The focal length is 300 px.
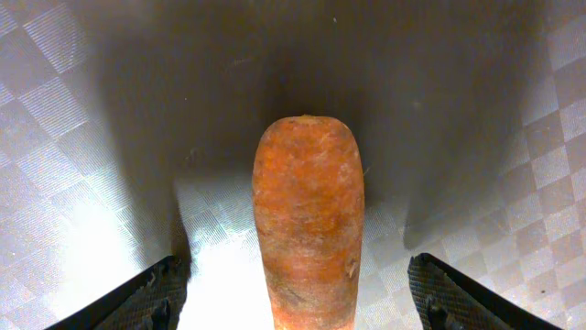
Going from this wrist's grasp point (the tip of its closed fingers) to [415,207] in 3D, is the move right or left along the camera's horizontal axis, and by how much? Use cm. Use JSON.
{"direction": "right", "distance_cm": 4.2}

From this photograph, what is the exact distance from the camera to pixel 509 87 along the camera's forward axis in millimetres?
90

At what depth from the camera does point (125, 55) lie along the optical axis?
7.5 centimetres

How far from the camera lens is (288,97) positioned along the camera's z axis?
0.083m

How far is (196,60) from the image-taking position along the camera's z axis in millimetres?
77

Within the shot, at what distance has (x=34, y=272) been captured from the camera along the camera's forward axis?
9.1 centimetres

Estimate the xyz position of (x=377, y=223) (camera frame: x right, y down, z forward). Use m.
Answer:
(0.028, 0.019, 0.101)

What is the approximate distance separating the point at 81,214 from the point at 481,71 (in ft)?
0.412

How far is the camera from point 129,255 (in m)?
0.093

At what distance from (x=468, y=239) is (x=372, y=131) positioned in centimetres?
5.8

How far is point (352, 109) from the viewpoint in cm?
8.7

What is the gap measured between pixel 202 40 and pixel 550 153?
0.116m

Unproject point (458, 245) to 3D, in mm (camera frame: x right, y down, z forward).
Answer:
(60, 29, 108)

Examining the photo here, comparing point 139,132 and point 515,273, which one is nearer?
point 139,132

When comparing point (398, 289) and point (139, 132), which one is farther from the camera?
point (398, 289)

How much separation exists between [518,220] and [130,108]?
134mm

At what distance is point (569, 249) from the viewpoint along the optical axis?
116 mm

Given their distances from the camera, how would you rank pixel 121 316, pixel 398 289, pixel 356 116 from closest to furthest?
pixel 121 316 → pixel 356 116 → pixel 398 289

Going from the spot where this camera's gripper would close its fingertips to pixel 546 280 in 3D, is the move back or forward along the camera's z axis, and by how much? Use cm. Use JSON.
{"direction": "forward", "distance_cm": 2.4}

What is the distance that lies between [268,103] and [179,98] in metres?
0.024

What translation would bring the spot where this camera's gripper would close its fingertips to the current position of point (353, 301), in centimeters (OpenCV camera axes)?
(1.8, 0.5, -1.1)

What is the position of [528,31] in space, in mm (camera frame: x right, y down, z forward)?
(68, -39, 85)

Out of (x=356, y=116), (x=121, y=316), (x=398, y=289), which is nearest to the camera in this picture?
(x=121, y=316)

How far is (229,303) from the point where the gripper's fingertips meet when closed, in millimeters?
28

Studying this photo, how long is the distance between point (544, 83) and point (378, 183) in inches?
2.34

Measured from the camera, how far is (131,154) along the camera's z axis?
83 millimetres

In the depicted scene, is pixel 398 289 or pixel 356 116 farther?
pixel 398 289
